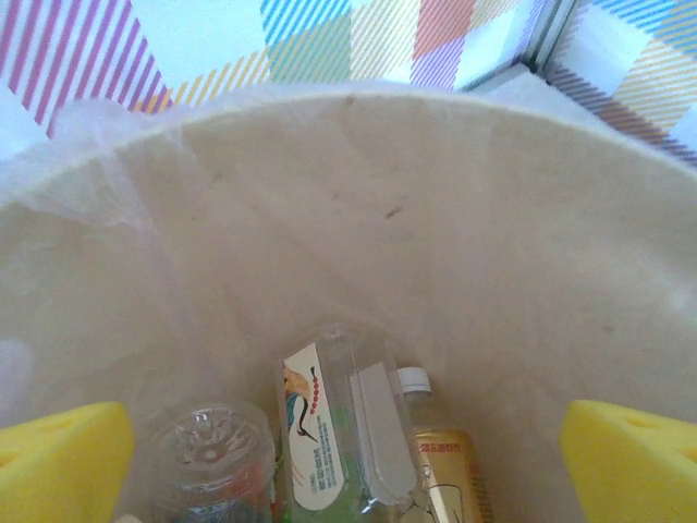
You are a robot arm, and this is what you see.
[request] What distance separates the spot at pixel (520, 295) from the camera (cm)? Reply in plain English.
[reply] The spot at pixel (520, 295) sits about 17.6 cm away.
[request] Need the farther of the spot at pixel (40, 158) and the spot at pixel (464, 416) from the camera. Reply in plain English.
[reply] The more distant is the spot at pixel (464, 416).
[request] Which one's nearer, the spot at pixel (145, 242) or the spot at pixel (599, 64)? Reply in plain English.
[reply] That would be the spot at pixel (145, 242).
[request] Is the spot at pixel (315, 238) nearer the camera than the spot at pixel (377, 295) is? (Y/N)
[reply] Y
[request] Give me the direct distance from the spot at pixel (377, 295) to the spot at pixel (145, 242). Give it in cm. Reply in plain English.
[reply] roughly 11.5 cm
